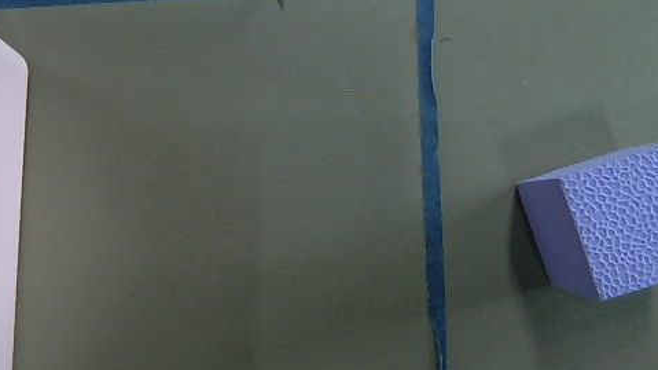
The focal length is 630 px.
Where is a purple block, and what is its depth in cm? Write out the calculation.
Location: (616, 218)
Edges: (600, 157), (641, 287)
Apparent size = √((641 - 600)² + (287 - 157)²) = 136 px
Real size ≈ 6.3 cm
Distance from the camera = focal length × real size / apparent size = 630 × 6.3 / 136 = 29.2 cm
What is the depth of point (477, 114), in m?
0.363
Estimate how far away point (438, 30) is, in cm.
36.6
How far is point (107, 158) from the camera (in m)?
0.375
